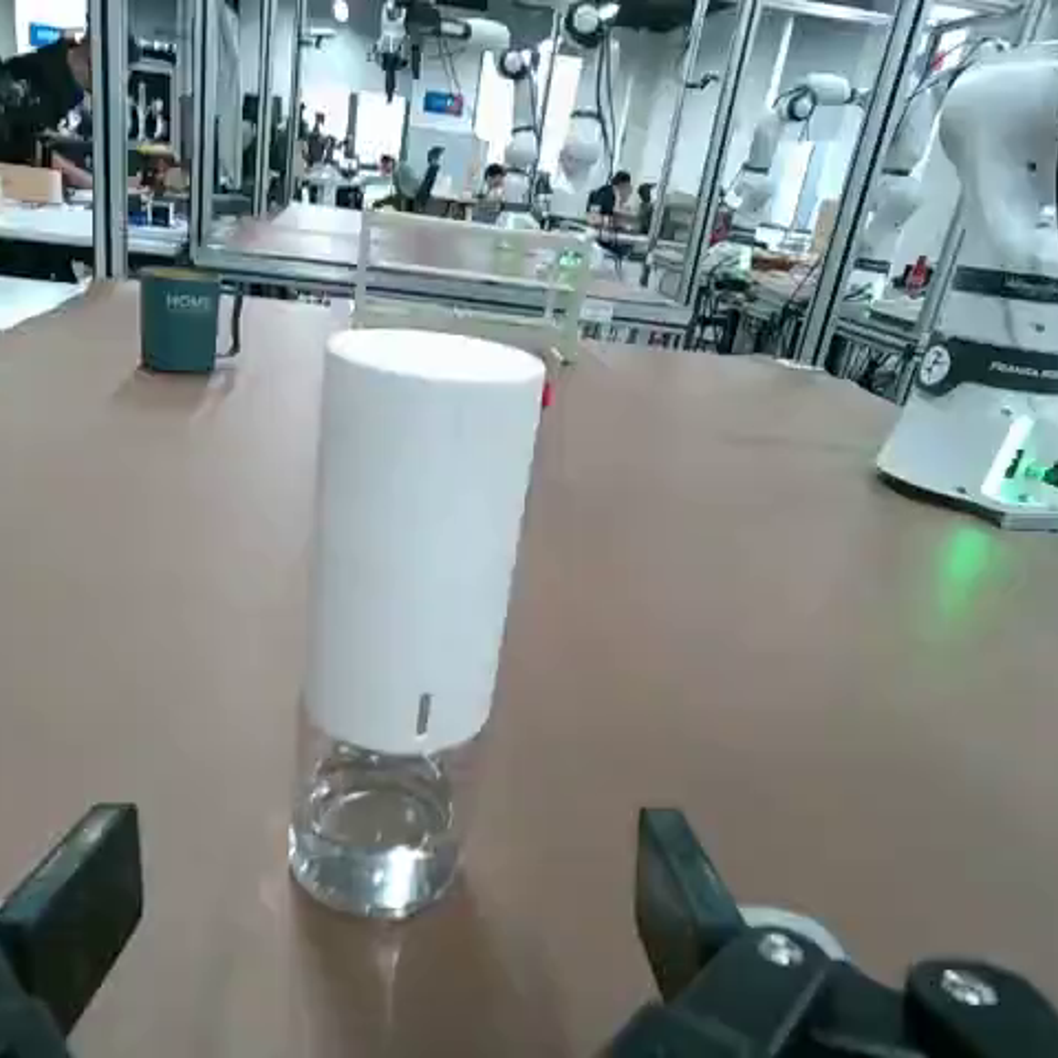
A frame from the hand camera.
Physically, the white lid at (x=422, y=552) is about one hundred twenty-five millimetres in length.
Relative to the camera, the white lid at (x=422, y=552) sits at a depth of two hundred thirty-four millimetres.
To grasp the white lid at (x=422, y=552), the gripper must open about fifty-eight millimetres.
